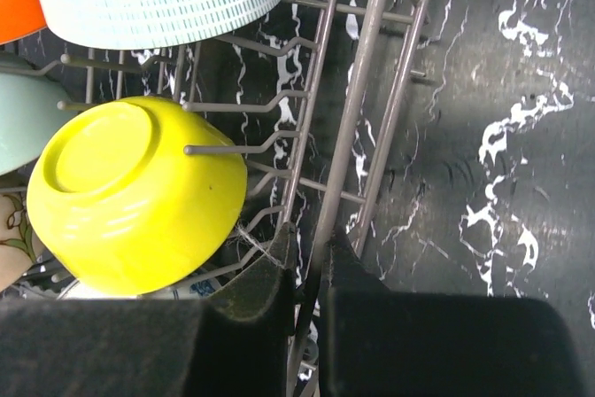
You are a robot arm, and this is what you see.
Question: Width of the yellow bowl seen at column 135, row 204 please.
Answer: roughly 9.6 cm

Question: So which is further, the yellow bowl seen at column 135, row 204 or the white ribbed bowl seen at column 112, row 11?
Answer: the yellow bowl

